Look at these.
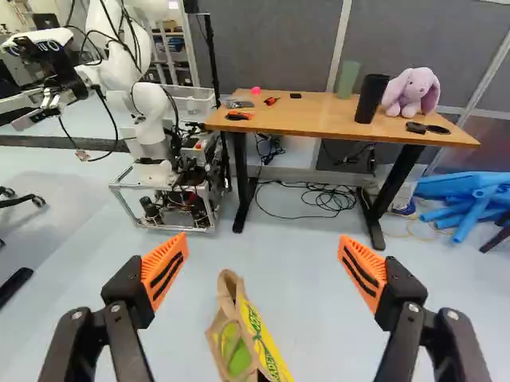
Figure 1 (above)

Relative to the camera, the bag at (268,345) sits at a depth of 0.653 metres.
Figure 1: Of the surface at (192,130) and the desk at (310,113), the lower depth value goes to the desk at (310,113).
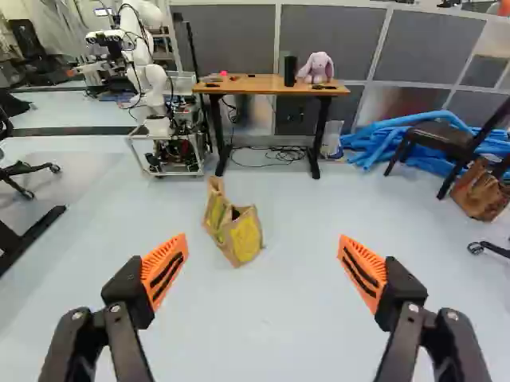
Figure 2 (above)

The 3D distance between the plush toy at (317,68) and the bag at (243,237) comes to 1.254 metres.
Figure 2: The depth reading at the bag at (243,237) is 0.970 metres.
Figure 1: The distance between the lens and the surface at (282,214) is 1.346 metres.
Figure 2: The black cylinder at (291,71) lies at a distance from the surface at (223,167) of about 0.937 metres.
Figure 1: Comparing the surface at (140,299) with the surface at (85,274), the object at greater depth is the surface at (85,274).
